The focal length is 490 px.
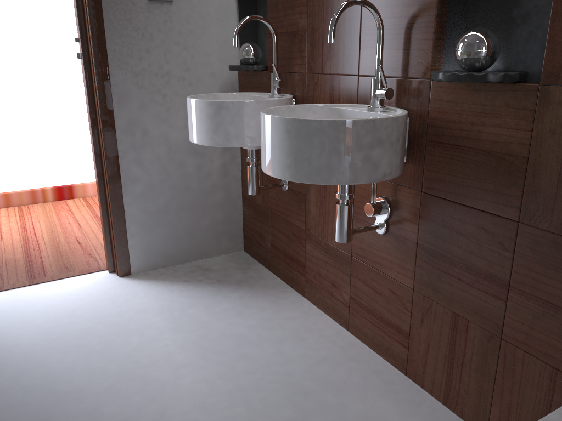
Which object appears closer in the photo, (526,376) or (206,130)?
(526,376)

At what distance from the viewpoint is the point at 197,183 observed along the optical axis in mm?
2424

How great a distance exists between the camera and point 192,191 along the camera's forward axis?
7.95 feet

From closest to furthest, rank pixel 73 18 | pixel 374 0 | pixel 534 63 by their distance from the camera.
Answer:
pixel 534 63 < pixel 374 0 < pixel 73 18

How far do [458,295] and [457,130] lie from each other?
0.46 m

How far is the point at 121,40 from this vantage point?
2.08 m

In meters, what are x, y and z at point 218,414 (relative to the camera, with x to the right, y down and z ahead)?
(-0.19, 0.61, 1.45)

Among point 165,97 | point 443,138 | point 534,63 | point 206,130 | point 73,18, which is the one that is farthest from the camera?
point 73,18

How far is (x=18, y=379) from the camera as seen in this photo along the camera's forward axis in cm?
161

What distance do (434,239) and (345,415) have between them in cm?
58

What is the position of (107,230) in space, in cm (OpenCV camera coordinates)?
(-83, 10, 234)

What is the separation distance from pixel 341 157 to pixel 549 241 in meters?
0.51

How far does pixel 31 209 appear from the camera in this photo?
3.41 metres

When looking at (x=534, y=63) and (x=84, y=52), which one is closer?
(x=534, y=63)

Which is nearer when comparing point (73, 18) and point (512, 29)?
point (512, 29)

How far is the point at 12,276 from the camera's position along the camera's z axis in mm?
2361

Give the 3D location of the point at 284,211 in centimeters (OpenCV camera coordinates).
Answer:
(1, 1, 218)

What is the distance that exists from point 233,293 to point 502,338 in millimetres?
1221

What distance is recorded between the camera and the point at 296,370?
165 centimetres

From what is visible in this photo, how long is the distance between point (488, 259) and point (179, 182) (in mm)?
1548

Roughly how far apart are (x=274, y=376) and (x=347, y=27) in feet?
3.88

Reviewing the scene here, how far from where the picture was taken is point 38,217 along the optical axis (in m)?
3.23

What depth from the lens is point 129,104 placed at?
85.3 inches
